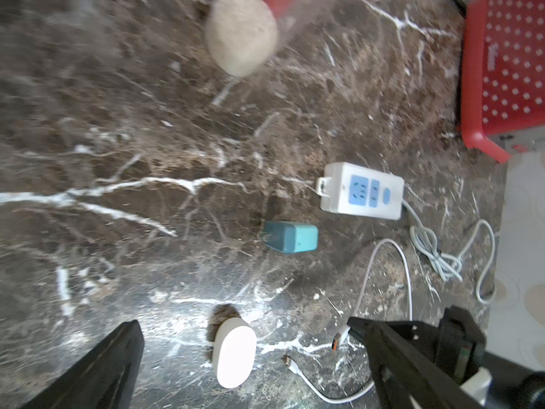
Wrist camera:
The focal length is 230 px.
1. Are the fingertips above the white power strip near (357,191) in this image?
No.
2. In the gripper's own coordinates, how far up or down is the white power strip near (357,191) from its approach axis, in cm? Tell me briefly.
It's 2.9 cm down.
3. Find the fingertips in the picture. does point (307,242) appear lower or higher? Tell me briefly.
Point (307,242) is higher in the picture.
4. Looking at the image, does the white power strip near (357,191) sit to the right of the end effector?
Yes.
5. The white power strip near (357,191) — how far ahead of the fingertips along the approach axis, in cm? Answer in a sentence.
The forward offset of the white power strip near (357,191) from the gripper's fingertips along the approach axis is 20.2 cm.
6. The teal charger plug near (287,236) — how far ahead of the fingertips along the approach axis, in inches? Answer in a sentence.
The fingertips would draw even with the teal charger plug near (287,236) after a forward move of 5.1 in.
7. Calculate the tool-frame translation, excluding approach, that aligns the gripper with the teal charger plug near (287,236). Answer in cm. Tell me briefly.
Move the gripper 3.6 cm right and 4.4 cm down.
